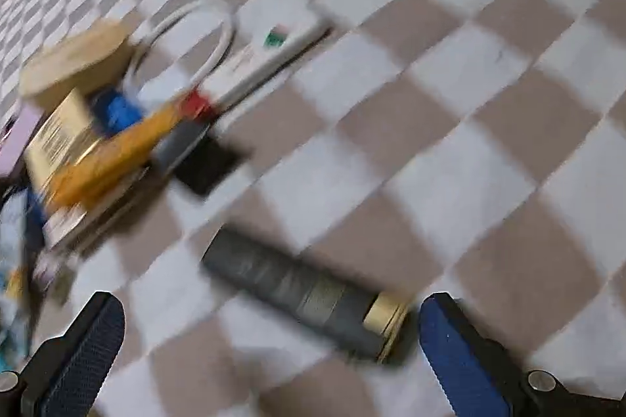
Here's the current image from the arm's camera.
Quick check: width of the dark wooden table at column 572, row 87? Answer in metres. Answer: No dark wooden table in view, so I can't say.
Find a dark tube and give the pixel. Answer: column 303, row 294
